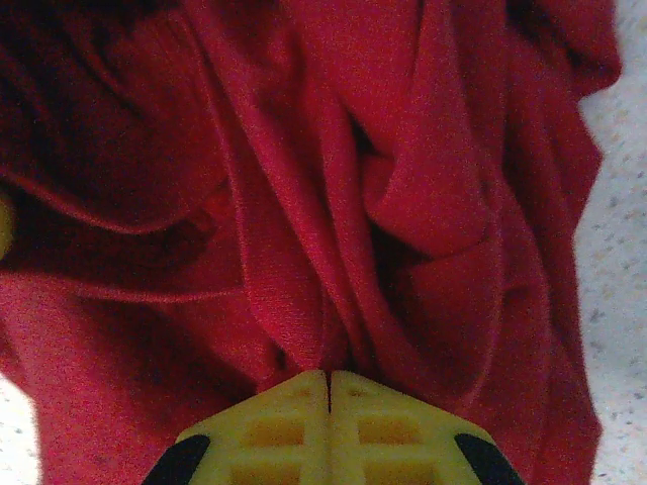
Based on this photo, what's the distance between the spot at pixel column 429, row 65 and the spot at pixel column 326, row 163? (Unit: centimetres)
Approximately 3.0 cm.
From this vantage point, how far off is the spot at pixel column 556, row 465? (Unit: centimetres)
Approximately 11.7 cm.
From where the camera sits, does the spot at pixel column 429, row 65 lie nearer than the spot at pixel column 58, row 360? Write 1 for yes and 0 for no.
1
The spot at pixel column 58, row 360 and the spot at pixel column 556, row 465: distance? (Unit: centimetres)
Approximately 14.8 cm.
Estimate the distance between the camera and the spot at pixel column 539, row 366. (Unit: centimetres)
Approximately 10.6 cm.
